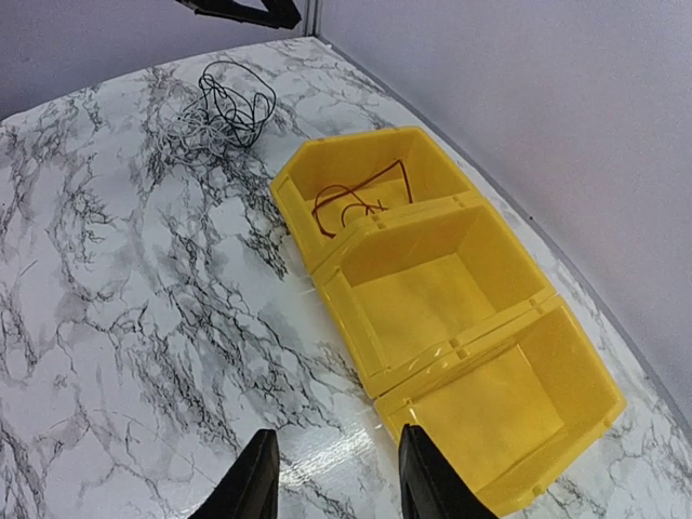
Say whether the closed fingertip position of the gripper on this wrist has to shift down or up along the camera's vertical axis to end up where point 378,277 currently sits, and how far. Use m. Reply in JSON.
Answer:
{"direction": "up", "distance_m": 0.031}

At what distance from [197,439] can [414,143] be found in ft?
1.20

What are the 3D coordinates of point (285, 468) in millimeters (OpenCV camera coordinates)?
(-39, 162, 252)

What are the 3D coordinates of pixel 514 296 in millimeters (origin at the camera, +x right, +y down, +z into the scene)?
(168, 38, 325)

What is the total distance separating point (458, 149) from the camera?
1.785 ft

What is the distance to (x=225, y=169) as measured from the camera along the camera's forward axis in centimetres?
43.6

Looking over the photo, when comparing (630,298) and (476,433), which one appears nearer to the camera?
(476,433)

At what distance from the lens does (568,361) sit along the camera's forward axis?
276 mm

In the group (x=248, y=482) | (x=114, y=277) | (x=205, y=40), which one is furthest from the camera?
(x=205, y=40)

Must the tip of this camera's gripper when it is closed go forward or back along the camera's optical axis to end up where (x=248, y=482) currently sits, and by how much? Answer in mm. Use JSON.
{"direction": "back", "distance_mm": 27}

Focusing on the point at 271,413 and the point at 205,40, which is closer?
the point at 271,413

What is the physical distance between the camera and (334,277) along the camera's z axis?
0.31 meters

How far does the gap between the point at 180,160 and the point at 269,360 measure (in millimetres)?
288

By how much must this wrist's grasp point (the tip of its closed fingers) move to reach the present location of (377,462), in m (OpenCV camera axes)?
(0.031, 0.111, 0.169)

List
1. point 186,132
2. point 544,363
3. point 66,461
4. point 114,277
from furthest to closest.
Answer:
point 186,132, point 114,277, point 544,363, point 66,461

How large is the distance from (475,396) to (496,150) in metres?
0.35

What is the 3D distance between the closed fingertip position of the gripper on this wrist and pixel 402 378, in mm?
169

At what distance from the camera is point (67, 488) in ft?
0.67

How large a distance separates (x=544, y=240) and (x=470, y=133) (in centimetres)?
19.7

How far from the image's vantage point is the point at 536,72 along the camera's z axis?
38.1 centimetres

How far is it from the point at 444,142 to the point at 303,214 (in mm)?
313

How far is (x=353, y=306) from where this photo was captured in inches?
11.56

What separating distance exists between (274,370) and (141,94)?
0.52m

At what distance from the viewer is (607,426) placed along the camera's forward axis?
21.8 centimetres

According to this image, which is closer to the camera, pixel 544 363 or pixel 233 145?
pixel 544 363

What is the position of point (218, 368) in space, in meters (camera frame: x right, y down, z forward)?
(-0.099, 0.094, 0.293)

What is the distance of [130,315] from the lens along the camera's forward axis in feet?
1.01
